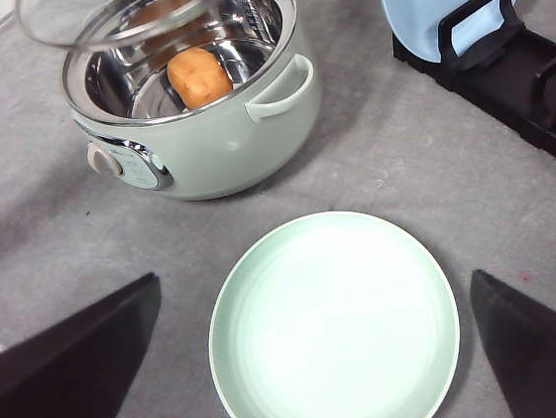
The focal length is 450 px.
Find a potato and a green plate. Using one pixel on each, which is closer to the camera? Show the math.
Potato: pixel (200, 77), depth ≈ 45.5 cm
Green plate: pixel (335, 319), depth ≈ 37.6 cm
Compare the depths: 37.6 < 45.5
Answer: green plate
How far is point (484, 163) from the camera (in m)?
0.445
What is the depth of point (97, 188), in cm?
52.6
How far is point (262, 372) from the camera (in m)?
0.362
